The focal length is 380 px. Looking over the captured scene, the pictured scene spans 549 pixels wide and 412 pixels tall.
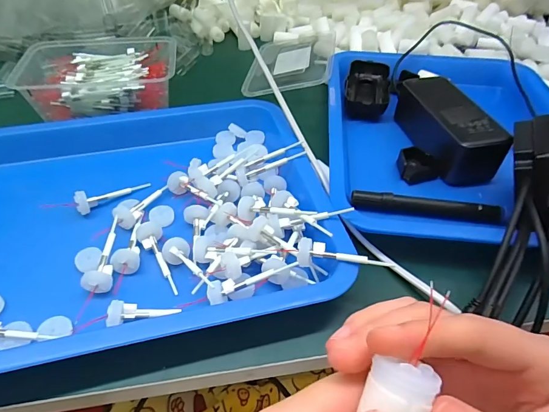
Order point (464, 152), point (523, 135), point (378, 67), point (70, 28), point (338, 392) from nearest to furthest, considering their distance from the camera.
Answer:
point (338, 392), point (523, 135), point (464, 152), point (378, 67), point (70, 28)

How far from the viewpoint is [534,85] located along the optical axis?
465mm

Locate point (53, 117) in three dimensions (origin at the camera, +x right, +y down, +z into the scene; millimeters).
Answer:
(-245, -98, 410)

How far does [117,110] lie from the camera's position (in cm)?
41.7

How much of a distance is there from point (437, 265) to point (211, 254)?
195 millimetres

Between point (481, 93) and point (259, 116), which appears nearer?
point (259, 116)

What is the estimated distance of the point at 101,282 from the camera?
27.0 centimetres

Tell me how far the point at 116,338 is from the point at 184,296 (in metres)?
0.053

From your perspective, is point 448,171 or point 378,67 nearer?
point 448,171

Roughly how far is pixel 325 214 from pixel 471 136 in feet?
0.549

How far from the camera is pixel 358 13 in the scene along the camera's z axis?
0.605 metres

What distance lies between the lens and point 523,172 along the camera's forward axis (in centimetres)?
28.7

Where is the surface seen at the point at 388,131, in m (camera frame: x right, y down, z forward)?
(0.135, -0.088, 0.448)

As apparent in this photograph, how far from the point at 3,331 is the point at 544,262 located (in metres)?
0.361

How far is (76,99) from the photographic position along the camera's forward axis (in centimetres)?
39.7

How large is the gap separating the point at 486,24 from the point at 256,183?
19.55 inches

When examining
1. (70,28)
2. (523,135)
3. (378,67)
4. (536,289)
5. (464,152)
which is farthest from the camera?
(70,28)

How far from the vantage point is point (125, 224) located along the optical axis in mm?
313

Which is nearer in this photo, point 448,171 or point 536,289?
point 536,289

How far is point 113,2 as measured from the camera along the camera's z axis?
0.569 meters

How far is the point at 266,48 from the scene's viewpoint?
23.11 inches

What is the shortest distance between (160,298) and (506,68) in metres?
0.509

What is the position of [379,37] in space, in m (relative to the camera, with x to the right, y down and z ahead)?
(0.154, -0.247, 0.555)
